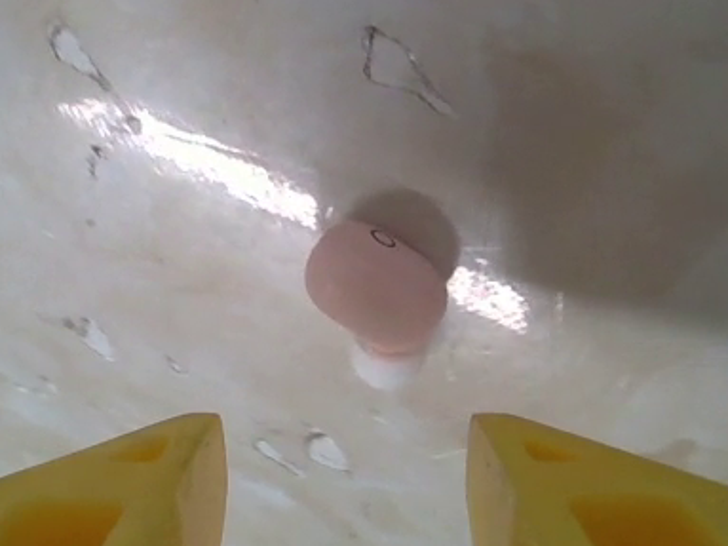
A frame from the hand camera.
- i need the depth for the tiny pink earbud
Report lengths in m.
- The depth is 0.11 m.
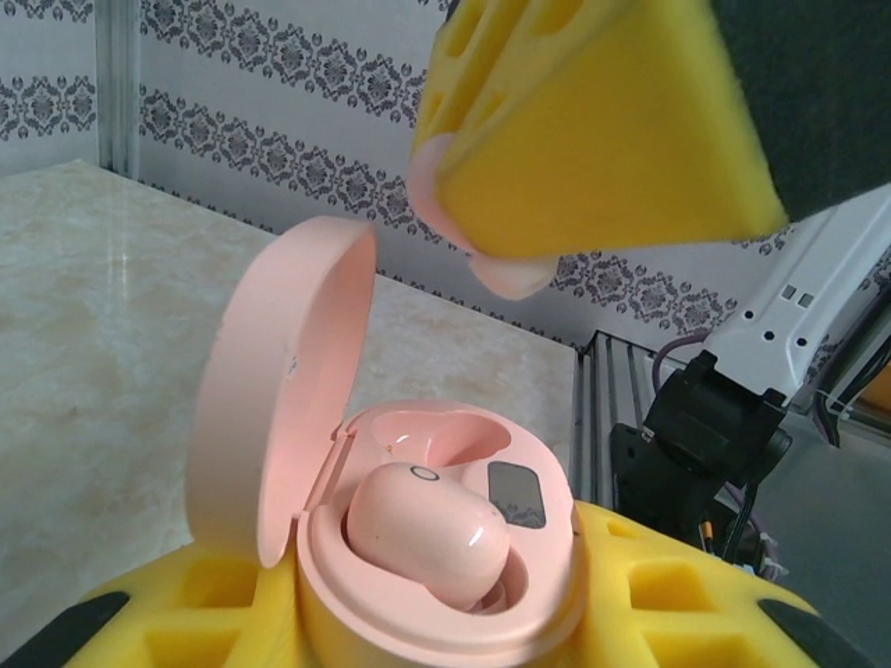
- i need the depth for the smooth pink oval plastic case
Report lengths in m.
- The depth is 0.05 m.
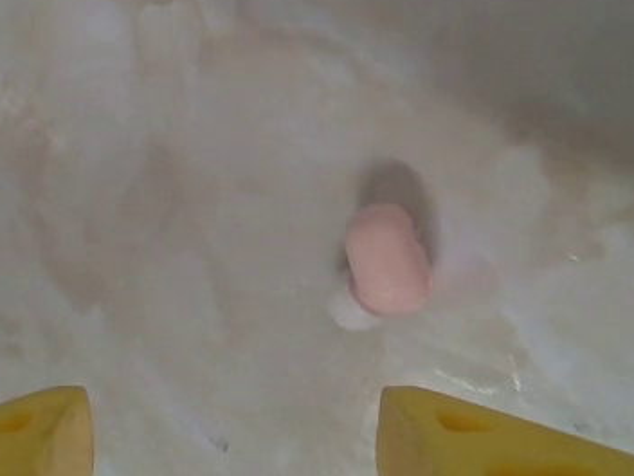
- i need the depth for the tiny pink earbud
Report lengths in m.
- The depth is 0.14 m.
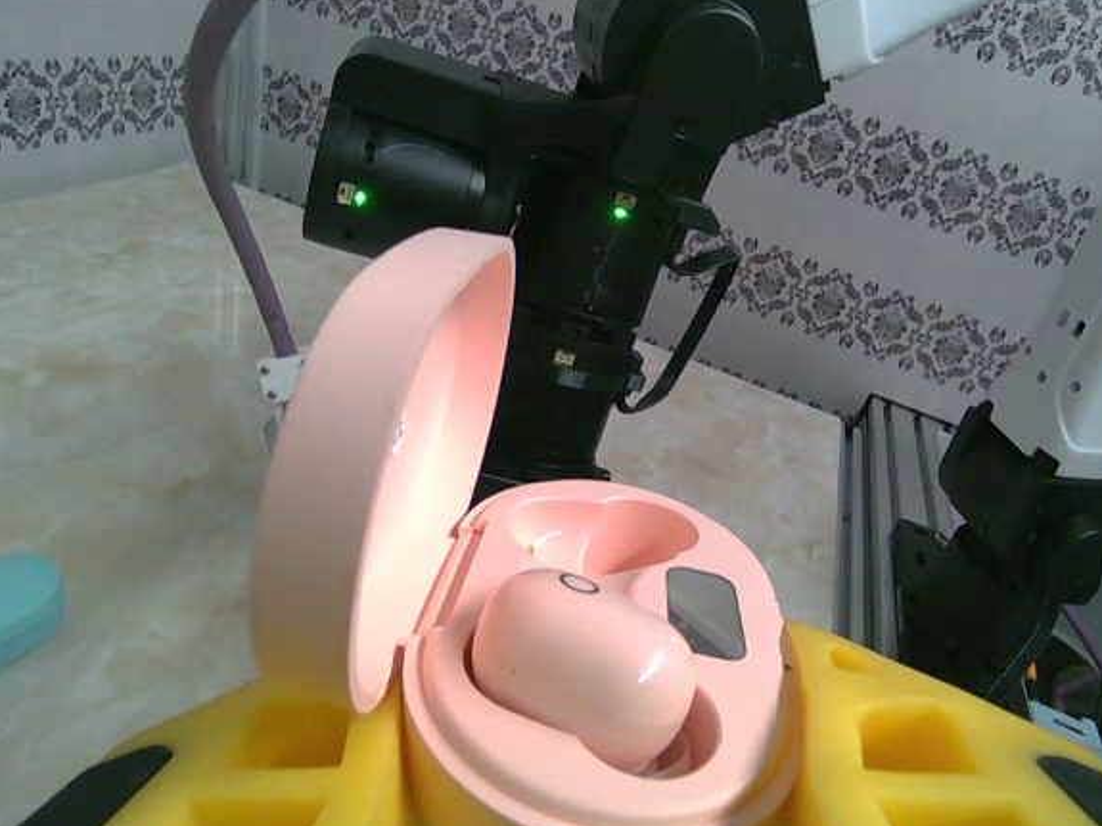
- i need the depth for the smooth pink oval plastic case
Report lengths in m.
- The depth is 0.06 m.
